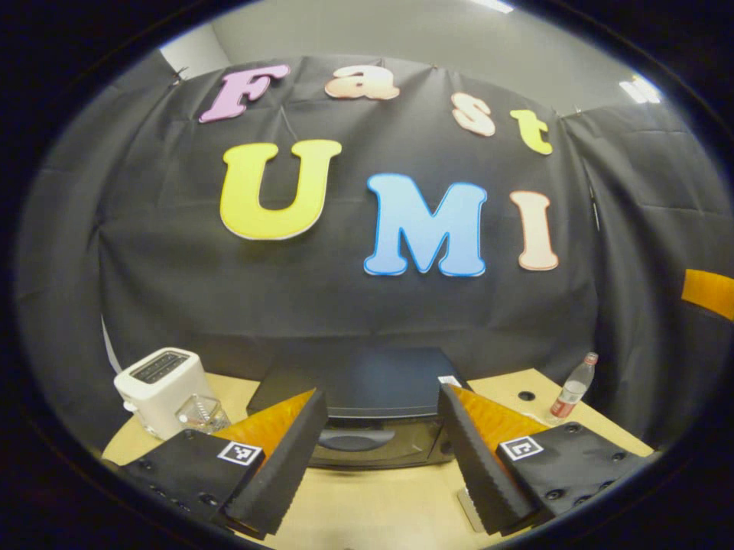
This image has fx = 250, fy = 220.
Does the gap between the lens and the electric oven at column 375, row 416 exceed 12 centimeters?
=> yes
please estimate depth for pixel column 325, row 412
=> around 13.4 centimeters
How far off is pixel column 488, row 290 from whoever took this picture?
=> around 68.1 centimeters
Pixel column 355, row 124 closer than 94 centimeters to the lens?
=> yes
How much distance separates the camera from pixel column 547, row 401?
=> around 46.2 centimeters
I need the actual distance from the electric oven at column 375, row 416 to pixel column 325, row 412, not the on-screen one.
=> around 19.1 centimeters
